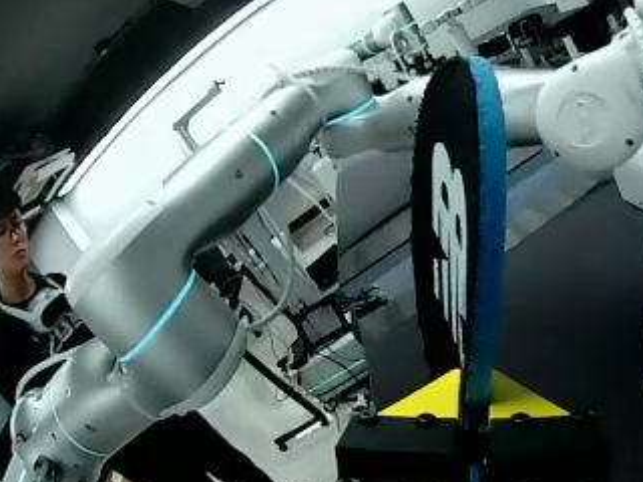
- How far is point column 308, row 282 from where the picture was taken?
a) 0.76 metres
b) 1.30 metres
c) 3.79 metres
d) 2.22 metres
- d
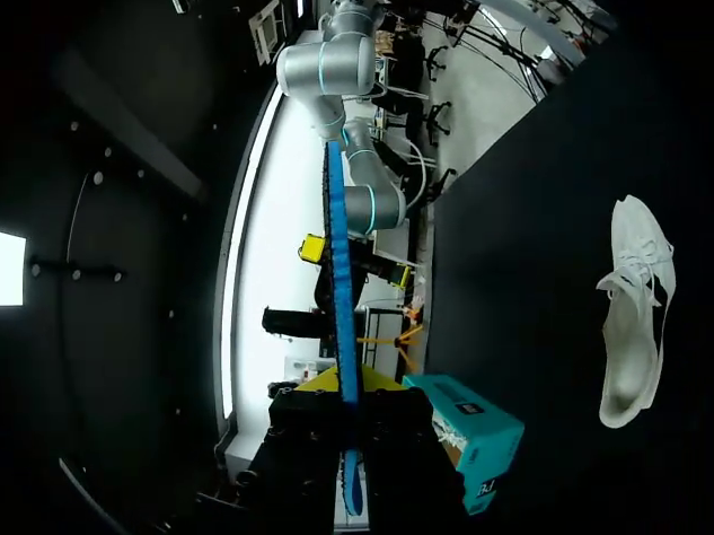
- How far is point column 162, row 169 from where the picture was taken?
a) 1.61 metres
b) 1.12 metres
- a
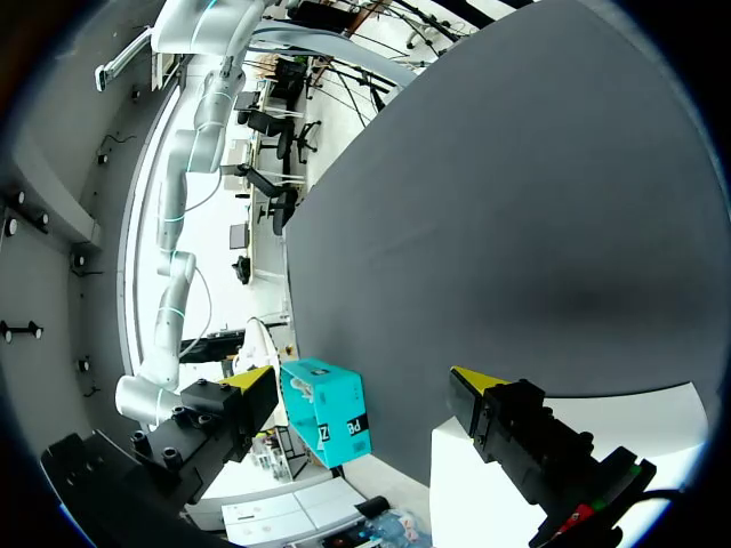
- How far is point column 414, row 275 from where the picture was taken?
a) 1.15 metres
b) 0.48 metres
c) 0.75 metres
d) 0.31 metres
- b
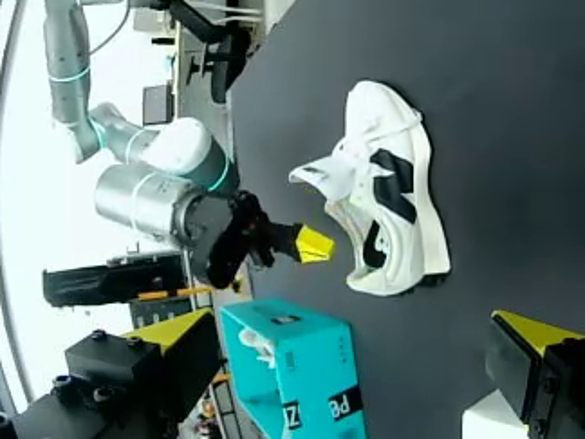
- How far is the sneaker @ column 385, row 205 from where the picture was taken?
a) 0.91 metres
b) 0.43 metres
- b
